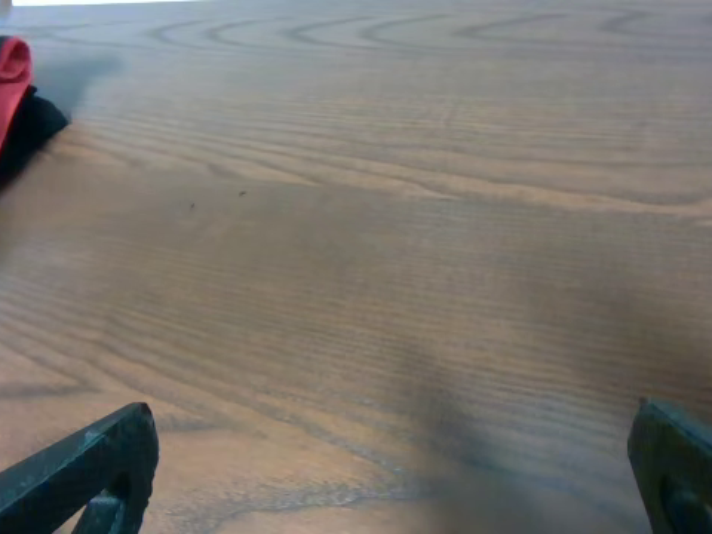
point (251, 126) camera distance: 17 inches
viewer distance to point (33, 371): 11 inches
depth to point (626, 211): 11 inches
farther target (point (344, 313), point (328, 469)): Point (344, 313)
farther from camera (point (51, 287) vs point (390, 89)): Point (390, 89)
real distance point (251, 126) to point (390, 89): 5 inches
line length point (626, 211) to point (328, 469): 9 inches
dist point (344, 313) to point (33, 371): 7 inches
